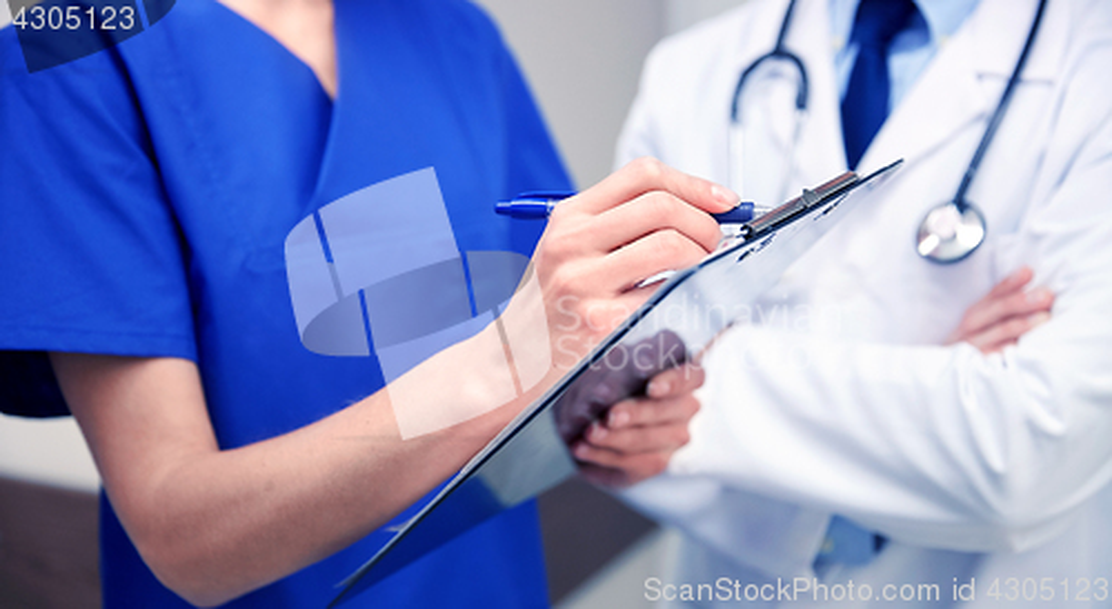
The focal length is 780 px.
<question>I'm trying to tell which is farther from the camera, the pen or the stethoscope chest piece. Tell me briefly.</question>
<answer>Looks like the stethoscope chest piece.</answer>
<question>Length of the pen (longest side)? Tell me briefly.</question>
<answer>around 11.6 cm</answer>
<question>What gripper opening do I need for the stethoscope chest piece? Tell me briefly.</question>
<answer>I'd estimate 4.0 cm.</answer>
